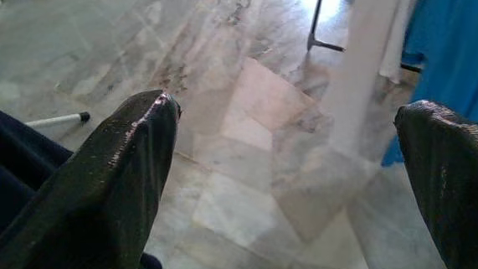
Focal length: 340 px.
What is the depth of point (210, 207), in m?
0.870
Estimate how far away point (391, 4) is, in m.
0.622
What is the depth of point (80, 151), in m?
0.068
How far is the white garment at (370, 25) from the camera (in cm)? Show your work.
Actual size ~ 10.3 cm
Endpoints: (350, 20), (404, 34)
Size in the image = sqrt((404 - 350)**2 + (34 - 20)**2) = 56 px
Depth = focal length * actual size / size in the image = 340 * 10.3 / 56 = 62.5 cm
